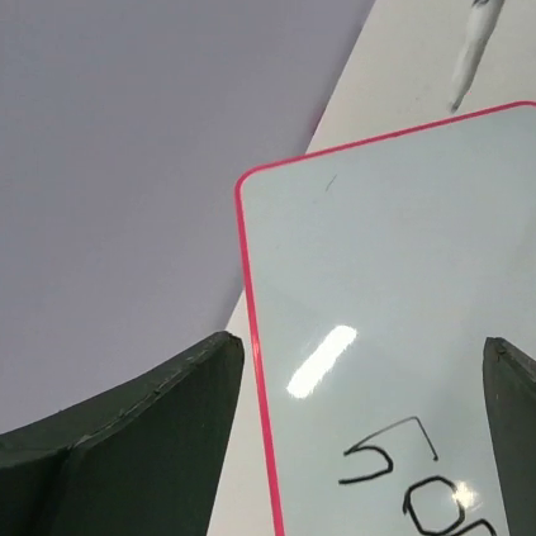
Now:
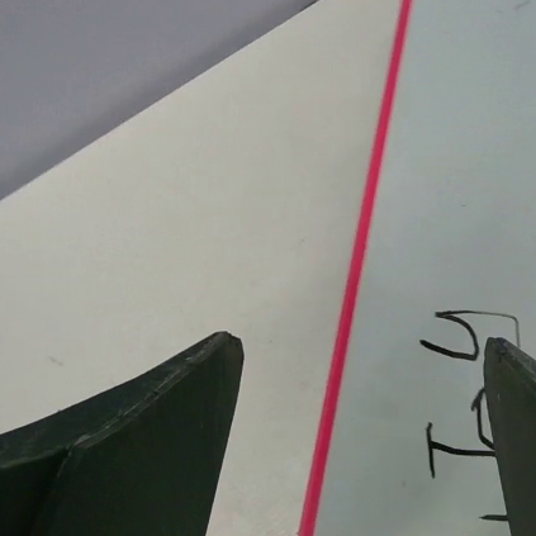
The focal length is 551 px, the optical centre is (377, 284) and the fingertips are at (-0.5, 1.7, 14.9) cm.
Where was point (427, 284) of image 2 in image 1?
[329, 432]
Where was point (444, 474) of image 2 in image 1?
out of view
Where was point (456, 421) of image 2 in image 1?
[394, 529]
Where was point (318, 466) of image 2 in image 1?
out of view
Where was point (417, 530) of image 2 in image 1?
out of view
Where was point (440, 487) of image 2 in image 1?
out of view
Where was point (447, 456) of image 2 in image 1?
out of view
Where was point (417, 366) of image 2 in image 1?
[344, 501]
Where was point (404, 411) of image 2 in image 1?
out of view
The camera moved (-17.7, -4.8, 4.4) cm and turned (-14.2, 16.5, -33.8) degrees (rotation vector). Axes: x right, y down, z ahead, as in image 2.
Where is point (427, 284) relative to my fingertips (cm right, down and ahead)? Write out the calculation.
Same point in image 1: (329, 432)
Lens distortion: small
Without the rotation = (329, 432) rotated by (14.2, -16.5, 33.8) degrees = (132, 203)
Disparity in x = 132 - 427 = -295 px
Pixels from centre = 132 - 377 = -245 px
Depth = (focal length × move right - pixels from centre × move ahead) / disparity = (551 × (-17.7) - (-245) × 4.4) / (-295) = (-9752.7 - (-1078)) / (-295) = -8674.7 / (-295) = 29.4 cm
Right of the camera = (x - centre x) × depth / focal length = (427 - 377) × 29.4 / 551 = 2.7 cm
Down from the camera = (y - centre y) × depth / focal length = (284 - 284) × 29.4 / 551 = 0.0 cm
Offset = (right, down, depth) - fingertips = (2.7, 0.0, 29.4) - (-0.5, 1.7, 14.9) = (3.2, -1.7, 14.5) cm
Is that point where the fingertips would close? no
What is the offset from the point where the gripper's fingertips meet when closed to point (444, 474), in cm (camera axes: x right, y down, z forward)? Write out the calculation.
Same point in image 1: out of view, so can't triangulate
Depth by eye ≈ 26.7 cm
Right of the camera = (x - centre x) × depth / focal length = (444 - 377) × 26.7 / 551 = 3.2 cm
Down from the camera = (y - centre y) × depth / focal length = (474 - 284) × 26.7 / 551 = 9.2 cm
Offset = (right, down, depth) - fingertips = (3.2, 9.2, 26.7) - (-0.5, 1.7, 14.9) = (3.7, 7.5, 11.8) cm
Is that point where the fingertips would close? no
